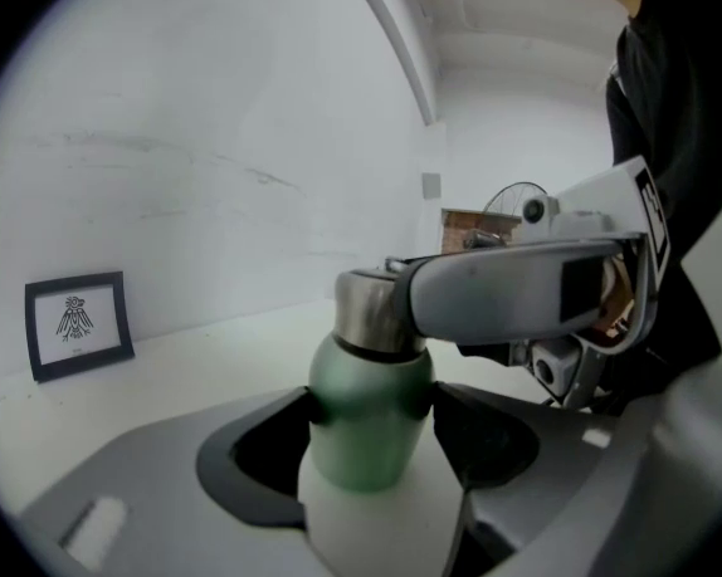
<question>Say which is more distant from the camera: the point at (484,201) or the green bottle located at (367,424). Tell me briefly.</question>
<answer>My answer is the point at (484,201).</answer>
